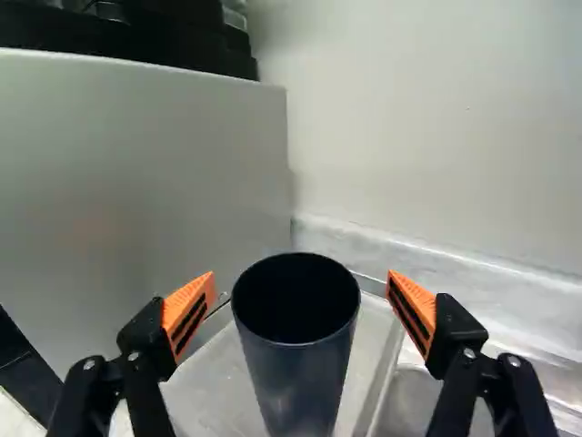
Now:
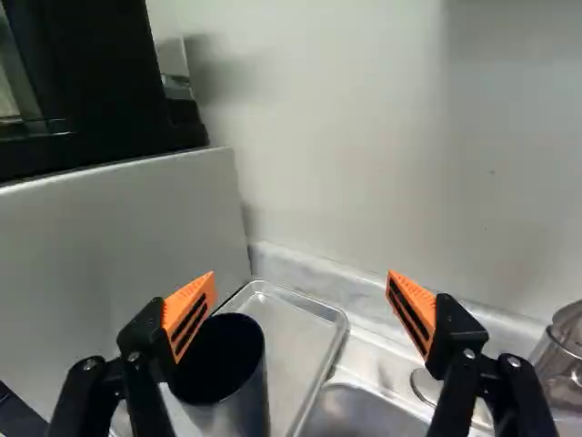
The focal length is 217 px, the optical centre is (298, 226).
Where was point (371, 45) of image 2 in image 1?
out of view
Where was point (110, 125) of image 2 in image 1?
[164, 25]
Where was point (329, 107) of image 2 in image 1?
[407, 34]
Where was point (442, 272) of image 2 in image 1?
[540, 239]
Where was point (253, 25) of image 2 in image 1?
out of view
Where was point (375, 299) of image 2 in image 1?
[444, 273]
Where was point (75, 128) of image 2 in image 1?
[126, 19]
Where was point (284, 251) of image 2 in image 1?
[330, 221]
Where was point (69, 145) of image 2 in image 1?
[118, 35]
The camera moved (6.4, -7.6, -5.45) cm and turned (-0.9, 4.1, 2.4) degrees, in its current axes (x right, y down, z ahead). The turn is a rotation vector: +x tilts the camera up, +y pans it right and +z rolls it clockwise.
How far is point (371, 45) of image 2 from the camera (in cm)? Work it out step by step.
Match in image 1: out of view, so can't triangulate
Estimated depth ≈ 28.1 cm
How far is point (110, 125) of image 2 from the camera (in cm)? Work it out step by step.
Match in image 1: (164, 25)
Lens distortion: too large to triangulate
Estimated depth ≈ 24.7 cm
